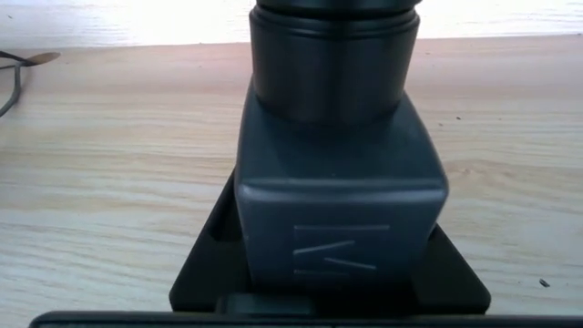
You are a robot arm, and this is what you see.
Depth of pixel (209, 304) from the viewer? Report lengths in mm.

Roughly 66 mm from the viewpoint.

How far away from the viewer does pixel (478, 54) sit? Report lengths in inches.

Close to 10.9 in.

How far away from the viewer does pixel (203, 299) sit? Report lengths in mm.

Depth: 67 mm.

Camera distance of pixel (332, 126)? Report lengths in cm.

Estimated at 6.4 cm.

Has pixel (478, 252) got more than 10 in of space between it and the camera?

no

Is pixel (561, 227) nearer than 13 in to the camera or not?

yes

